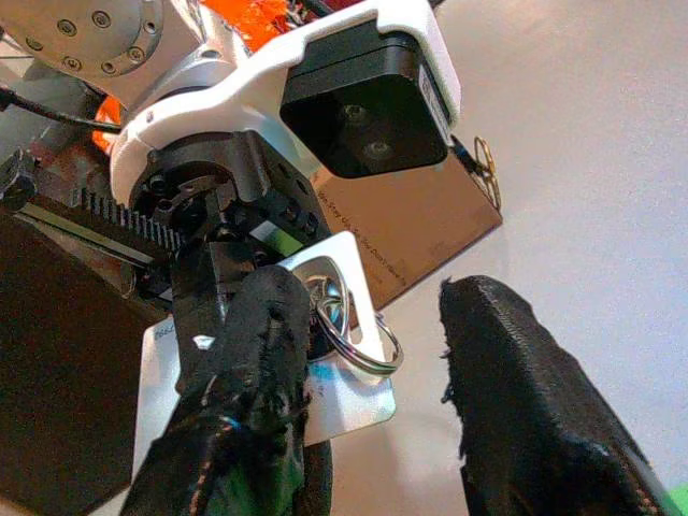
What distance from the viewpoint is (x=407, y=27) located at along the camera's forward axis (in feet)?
0.349

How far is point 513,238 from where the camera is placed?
19.43 inches

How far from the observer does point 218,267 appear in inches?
4.67

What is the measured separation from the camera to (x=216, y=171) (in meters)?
0.132

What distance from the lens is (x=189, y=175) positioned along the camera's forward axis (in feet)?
0.439

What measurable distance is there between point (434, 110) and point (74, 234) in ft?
0.332

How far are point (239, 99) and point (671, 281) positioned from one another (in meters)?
0.344

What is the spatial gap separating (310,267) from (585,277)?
0.342 meters

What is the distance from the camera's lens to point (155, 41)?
15.3 centimetres

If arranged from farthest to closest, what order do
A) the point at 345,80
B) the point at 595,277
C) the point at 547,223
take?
the point at 547,223 → the point at 595,277 → the point at 345,80

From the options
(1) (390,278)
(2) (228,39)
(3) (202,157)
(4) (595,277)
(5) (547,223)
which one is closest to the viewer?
(3) (202,157)

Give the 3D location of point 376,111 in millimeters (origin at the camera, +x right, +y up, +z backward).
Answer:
(9, 37, -114)

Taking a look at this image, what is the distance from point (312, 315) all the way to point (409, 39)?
7.3 cm

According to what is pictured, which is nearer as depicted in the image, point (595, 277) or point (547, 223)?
point (595, 277)

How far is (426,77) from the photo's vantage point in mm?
112

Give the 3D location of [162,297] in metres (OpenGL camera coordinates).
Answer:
(-0.056, -0.014, -0.136)

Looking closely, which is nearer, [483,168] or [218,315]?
[218,315]

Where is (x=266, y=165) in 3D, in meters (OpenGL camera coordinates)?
(-0.023, 0.026, -0.128)

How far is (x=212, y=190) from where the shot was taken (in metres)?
0.132

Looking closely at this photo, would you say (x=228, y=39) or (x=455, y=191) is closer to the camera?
(x=228, y=39)

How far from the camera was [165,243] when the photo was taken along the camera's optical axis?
0.413 ft

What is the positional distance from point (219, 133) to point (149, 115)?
23 millimetres

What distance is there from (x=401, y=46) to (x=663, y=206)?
382mm
